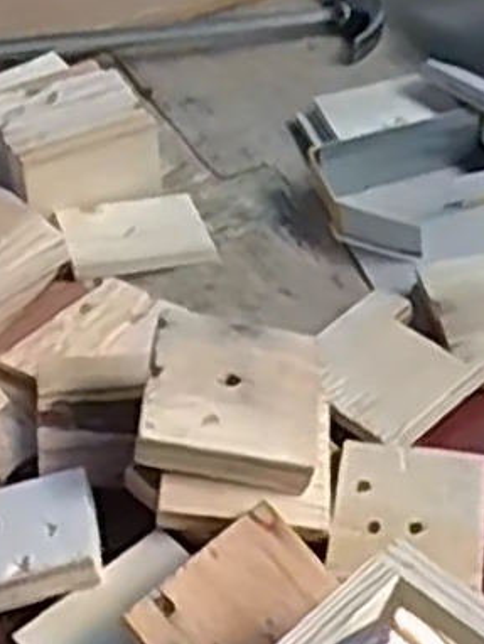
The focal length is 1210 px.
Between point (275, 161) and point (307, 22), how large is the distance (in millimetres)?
153

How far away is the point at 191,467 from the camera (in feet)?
1.936

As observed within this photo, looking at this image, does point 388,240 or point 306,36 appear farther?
point 306,36

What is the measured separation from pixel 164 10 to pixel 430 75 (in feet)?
0.721

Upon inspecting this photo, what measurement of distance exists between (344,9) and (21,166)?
12.19 inches

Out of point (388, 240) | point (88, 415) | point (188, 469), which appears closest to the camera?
point (188, 469)

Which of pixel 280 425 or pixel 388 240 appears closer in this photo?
pixel 280 425

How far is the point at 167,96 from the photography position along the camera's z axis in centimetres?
89.2

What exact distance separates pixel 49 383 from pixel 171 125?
26.3 centimetres

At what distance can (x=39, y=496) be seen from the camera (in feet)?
1.992

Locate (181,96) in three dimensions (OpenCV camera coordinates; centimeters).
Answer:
(-4.4, -16.3, 89.1)

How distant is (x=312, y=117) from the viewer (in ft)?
2.778

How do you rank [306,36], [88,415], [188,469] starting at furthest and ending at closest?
[306,36] → [88,415] → [188,469]

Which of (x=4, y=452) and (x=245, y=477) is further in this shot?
(x=4, y=452)

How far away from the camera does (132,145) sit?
77.5 cm

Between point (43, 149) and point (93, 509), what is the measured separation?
0.257 m

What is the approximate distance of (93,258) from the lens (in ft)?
2.466

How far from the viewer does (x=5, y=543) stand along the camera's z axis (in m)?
0.591

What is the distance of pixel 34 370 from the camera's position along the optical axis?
26.93 inches

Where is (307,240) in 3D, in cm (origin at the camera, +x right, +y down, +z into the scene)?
(4.2, -5.2, 77.2)

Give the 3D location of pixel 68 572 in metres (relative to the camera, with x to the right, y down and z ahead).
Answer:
(-0.082, 0.119, 0.573)

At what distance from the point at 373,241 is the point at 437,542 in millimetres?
228

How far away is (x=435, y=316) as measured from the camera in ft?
2.283
